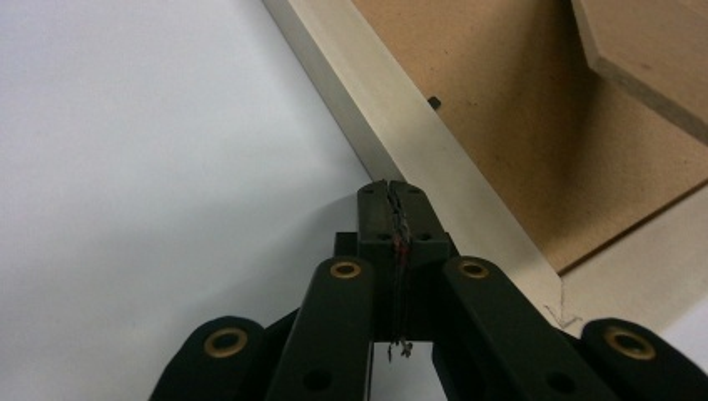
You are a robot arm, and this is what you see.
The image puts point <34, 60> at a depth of 127 mm.
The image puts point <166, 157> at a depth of 117 mm.
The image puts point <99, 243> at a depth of 102 mm.
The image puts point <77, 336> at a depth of 90 mm.
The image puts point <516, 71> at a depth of 143 mm.
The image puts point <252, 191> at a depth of 115 mm.
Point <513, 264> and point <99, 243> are 115 mm apart.
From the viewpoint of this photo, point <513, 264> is 96 mm away.
